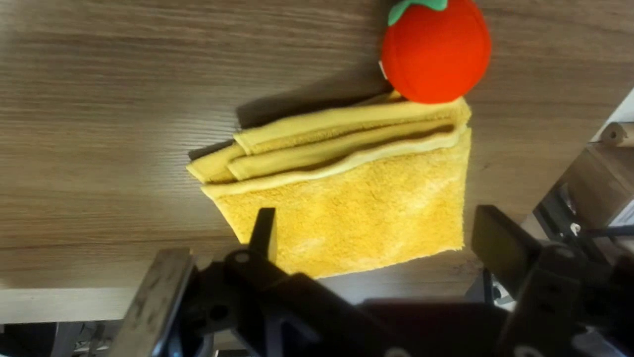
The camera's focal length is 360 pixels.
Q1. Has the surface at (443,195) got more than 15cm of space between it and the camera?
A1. yep

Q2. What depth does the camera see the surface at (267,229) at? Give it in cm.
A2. Roughly 13.5cm.

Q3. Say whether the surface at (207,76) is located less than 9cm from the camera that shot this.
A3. nope

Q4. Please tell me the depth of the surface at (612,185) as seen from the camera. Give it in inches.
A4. Looks like 42.3in.

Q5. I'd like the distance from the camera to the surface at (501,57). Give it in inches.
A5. Its depth is about 8.2in.

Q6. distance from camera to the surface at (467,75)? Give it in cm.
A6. Its depth is about 17.2cm.

